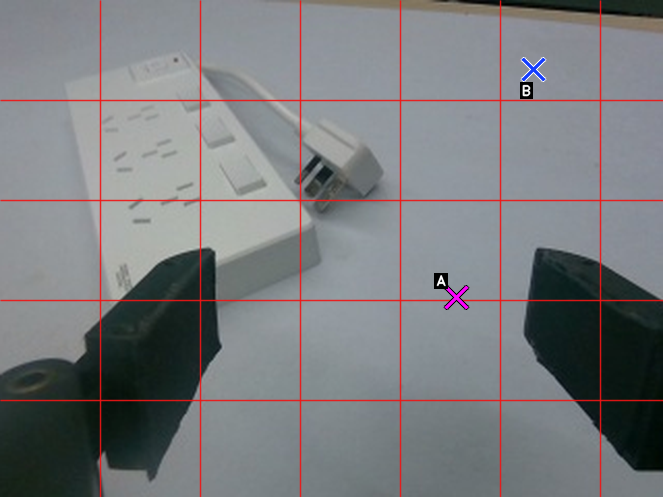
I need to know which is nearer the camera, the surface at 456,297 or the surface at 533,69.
surface at 456,297
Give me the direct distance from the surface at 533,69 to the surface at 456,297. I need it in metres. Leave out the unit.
0.223
